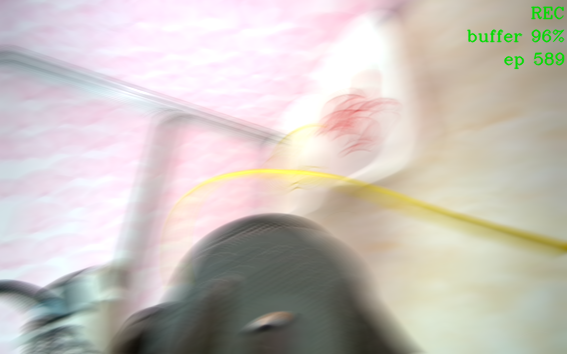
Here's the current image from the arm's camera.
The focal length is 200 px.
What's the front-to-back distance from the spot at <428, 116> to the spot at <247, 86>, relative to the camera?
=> About 12.7 inches.
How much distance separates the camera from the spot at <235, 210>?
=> About 29.1 inches.
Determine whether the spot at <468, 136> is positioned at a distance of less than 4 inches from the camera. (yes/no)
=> No.
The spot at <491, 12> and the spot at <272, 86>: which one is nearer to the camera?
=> The spot at <491, 12>.
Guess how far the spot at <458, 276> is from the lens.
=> About 7.9 inches.
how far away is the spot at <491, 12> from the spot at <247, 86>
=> About 19.6 inches.
